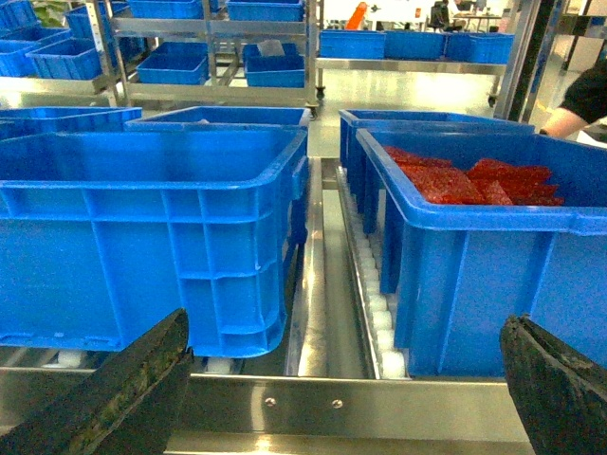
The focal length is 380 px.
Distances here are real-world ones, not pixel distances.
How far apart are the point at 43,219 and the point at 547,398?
0.341 meters

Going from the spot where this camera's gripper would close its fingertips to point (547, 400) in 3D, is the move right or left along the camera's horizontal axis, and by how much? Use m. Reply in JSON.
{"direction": "right", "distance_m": 0.042}

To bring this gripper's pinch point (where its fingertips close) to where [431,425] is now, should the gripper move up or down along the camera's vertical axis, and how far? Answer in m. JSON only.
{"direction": "down", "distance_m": 0.142}

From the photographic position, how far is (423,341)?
33.2cm

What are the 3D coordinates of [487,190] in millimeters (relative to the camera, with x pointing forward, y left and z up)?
(587, -276, 69)

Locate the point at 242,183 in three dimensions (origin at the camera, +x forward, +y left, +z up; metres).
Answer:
(0.279, 0.049, 0.037)

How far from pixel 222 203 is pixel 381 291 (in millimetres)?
253

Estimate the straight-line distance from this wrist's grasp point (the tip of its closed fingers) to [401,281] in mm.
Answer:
242

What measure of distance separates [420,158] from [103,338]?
0.572 m

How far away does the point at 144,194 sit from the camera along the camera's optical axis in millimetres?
286

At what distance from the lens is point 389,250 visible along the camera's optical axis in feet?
1.432

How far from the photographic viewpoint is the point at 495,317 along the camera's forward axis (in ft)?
1.038

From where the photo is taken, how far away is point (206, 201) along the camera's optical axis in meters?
0.285

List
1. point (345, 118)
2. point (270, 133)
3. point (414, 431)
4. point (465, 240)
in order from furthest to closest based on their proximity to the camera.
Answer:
point (345, 118) > point (270, 133) > point (414, 431) > point (465, 240)

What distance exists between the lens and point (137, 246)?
1.006ft

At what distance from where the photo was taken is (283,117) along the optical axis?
108.8cm

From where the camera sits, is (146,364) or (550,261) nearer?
(146,364)

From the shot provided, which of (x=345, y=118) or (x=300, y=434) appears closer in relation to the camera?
(x=300, y=434)

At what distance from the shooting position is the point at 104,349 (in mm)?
342

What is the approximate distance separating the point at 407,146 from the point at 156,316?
56.2 centimetres

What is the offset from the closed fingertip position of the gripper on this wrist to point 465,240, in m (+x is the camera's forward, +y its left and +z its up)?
(0.179, -0.106, 0.019)

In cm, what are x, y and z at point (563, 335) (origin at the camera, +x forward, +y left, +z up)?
(32.4, -21.9, -8.7)

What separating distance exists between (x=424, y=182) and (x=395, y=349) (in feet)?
1.020

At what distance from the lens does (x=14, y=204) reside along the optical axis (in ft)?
0.984

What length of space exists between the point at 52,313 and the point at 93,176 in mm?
351

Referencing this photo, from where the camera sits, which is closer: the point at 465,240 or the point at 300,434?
the point at 465,240

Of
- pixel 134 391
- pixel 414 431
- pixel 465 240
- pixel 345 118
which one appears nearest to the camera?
pixel 134 391
